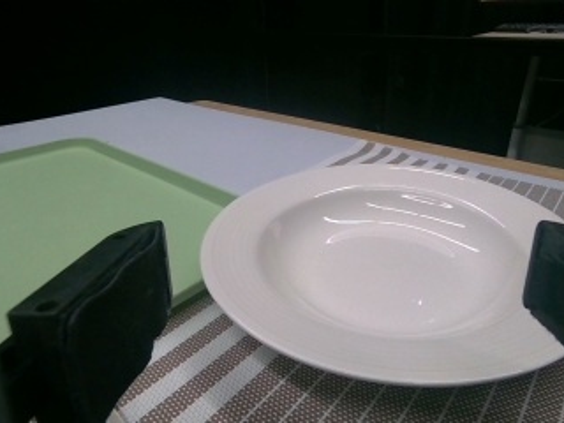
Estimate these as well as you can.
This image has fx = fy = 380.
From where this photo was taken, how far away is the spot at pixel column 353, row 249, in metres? 0.256m
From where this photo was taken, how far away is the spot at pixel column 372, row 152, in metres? 0.448m
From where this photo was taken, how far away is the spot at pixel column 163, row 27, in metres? 1.103m
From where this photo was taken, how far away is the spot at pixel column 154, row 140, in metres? 0.541m
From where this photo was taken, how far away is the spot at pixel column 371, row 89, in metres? 1.654m
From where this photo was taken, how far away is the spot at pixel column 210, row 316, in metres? 0.218m
